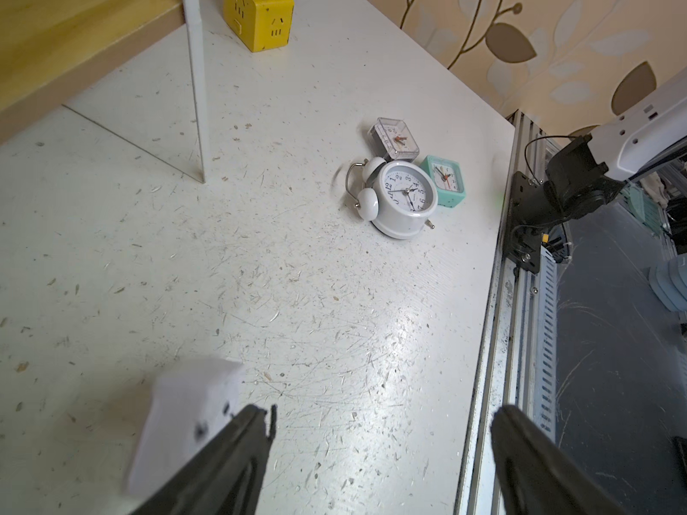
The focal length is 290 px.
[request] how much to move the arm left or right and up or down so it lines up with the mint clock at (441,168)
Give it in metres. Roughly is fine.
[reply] 0.09 metres right and 0.01 metres up
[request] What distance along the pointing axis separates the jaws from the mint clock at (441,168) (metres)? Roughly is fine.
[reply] 0.37 metres
